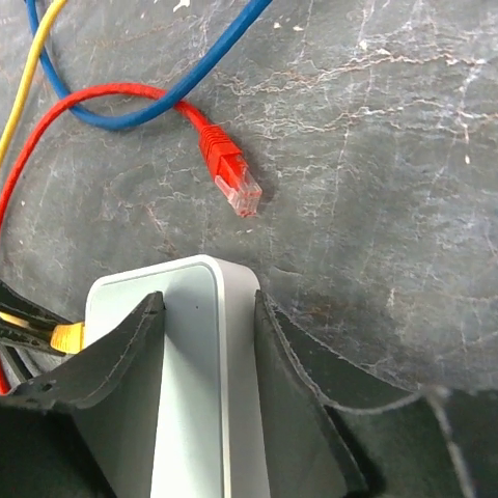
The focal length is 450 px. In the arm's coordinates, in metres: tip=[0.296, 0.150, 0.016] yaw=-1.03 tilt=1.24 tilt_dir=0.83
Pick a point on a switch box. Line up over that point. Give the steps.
Switch box: pixel (205, 416)
Spot straight below the gripper: (209, 302)
Gap right in the picture ≈ 0.006 m
Gap up in the picture ≈ -0.035 m
Picture right, in the arm's axes = (cos(yaw), sin(yaw)) = (cos(-1.03), sin(-1.03)) = (0.515, -0.857)
Picture up, in the arm's axes = (-sin(yaw), cos(yaw)) = (0.857, 0.515)
Move = gap right * picture right + gap up * picture up = 0.006 * (0.515, -0.857) + (-0.035) * (0.857, 0.515) = (-0.027, -0.023) m
Goal = tip + move = (0.296, 0.150) + (-0.027, -0.023) = (0.269, 0.127) m
Length of the move = sqrt((-0.027)^2 + (-0.023)^2) = 0.035 m
Already lined up (within 0.02 m)? 0.035 >= 0.02, so no
